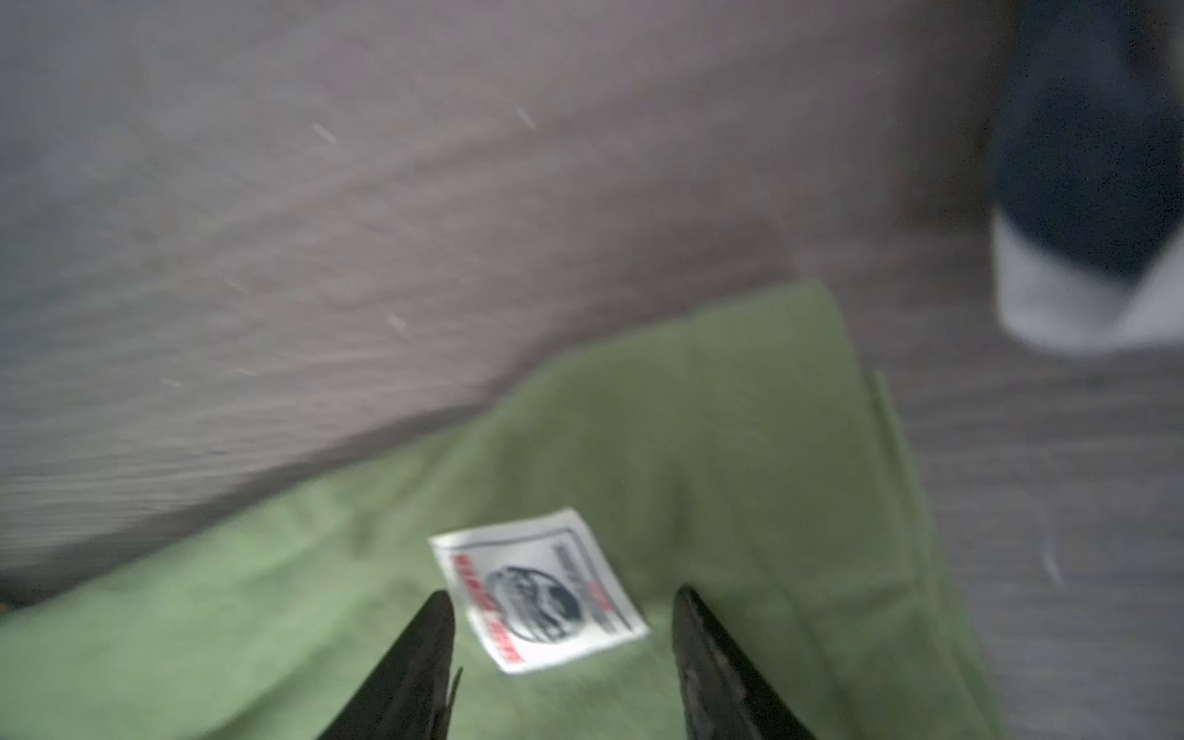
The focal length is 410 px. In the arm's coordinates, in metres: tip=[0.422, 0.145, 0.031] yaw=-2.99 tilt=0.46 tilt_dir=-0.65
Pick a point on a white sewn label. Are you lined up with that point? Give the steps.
White sewn label: at (538, 589)
Going straight down, the gripper lands at: (575, 592)
Gap right in the picture ≈ -0.009 m
Gap up in the picture ≈ -0.001 m
Picture right, in the arm's axes = (cos(yaw), sin(yaw)) = (cos(-2.99), sin(-2.99)) = (-0.989, -0.151)
Picture up, in the arm's axes = (-sin(yaw), cos(yaw)) = (0.151, -0.989)
Move = gap right · picture right + gap up · picture up = -0.009 · (-0.989, -0.151) + (-0.001) · (0.151, -0.989) = (0.009, 0.002) m
Target = tip + move = (0.422, 0.145) + (0.009, 0.002) = (0.431, 0.147) m
Length of the move = √(0.009² + 0.002²) = 0.009 m
Lined up (within 0.02 m)? 0.009 < 0.02, so yes
